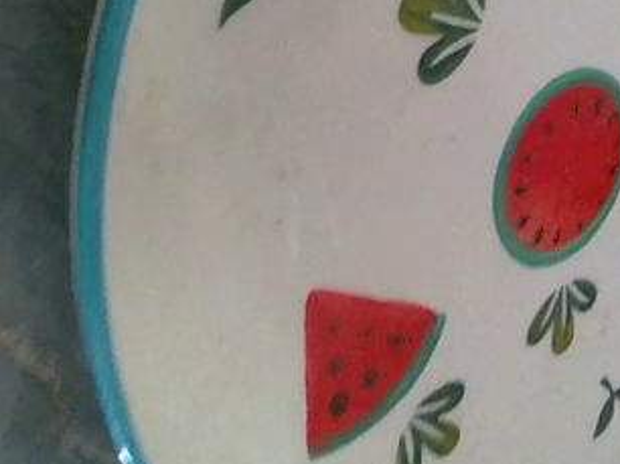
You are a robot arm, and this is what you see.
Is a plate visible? Yes.
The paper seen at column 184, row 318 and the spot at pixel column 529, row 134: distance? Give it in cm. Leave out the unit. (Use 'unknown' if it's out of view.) unknown
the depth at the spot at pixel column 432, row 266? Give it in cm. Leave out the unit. 14.4
